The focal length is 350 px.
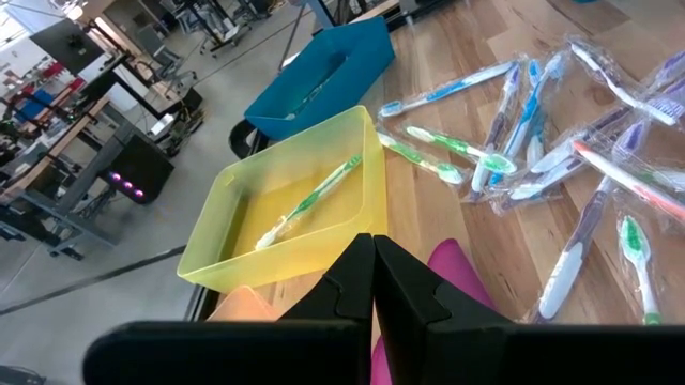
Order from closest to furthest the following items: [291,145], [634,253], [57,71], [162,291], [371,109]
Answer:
[634,253], [291,145], [371,109], [162,291], [57,71]

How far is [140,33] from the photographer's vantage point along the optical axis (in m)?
5.120

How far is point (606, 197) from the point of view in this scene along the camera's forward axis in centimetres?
27.1

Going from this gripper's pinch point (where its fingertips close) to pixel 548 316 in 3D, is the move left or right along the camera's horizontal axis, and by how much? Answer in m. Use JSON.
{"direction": "right", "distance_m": 0.133}

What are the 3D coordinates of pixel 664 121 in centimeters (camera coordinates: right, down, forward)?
(25.9, -6.0, 27.8)

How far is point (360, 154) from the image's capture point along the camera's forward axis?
0.484m

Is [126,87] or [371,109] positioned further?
[126,87]

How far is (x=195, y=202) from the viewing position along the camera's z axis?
2.946 m

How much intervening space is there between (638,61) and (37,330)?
13.318ft

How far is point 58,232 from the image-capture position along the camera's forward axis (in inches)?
131.33

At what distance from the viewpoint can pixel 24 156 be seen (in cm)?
308.8

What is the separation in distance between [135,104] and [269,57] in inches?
74.61

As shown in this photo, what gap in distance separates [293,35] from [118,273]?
11.541 feet

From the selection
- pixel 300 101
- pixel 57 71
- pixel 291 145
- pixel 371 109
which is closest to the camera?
pixel 291 145

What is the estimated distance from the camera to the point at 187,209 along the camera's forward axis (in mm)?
2942

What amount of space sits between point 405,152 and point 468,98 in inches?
4.45

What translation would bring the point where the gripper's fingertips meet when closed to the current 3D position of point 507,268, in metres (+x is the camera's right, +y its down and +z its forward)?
(0.123, 0.041, 0.171)

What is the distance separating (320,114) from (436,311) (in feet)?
1.700

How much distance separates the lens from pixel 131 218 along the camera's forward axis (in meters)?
3.473

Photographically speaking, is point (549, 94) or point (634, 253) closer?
point (634, 253)

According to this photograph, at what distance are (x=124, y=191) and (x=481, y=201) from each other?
3.734 metres

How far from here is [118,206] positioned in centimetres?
377.0

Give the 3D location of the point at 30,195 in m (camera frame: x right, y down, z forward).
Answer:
(-2.564, -0.003, 2.794)

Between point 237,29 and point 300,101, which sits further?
point 237,29

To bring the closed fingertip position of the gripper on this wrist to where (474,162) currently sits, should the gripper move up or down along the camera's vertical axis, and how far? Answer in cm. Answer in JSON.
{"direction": "up", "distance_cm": 5.4}

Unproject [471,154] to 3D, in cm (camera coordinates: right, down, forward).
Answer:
(13.3, -4.3, 36.2)

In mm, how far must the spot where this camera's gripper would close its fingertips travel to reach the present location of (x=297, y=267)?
296
